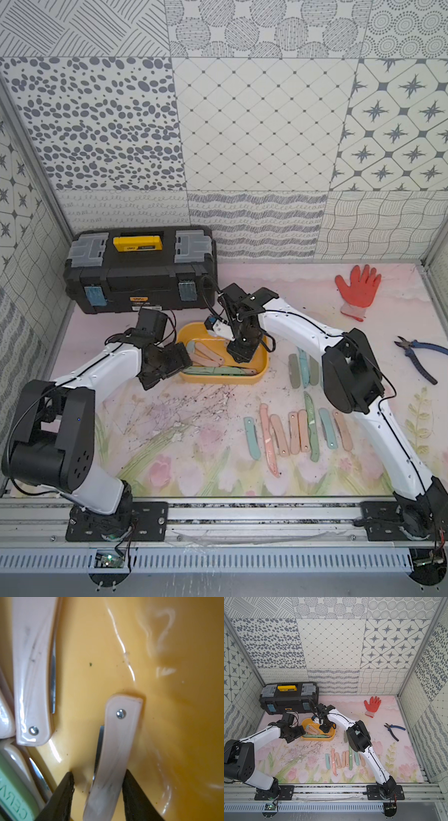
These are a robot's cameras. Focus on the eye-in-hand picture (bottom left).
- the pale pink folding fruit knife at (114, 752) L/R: right
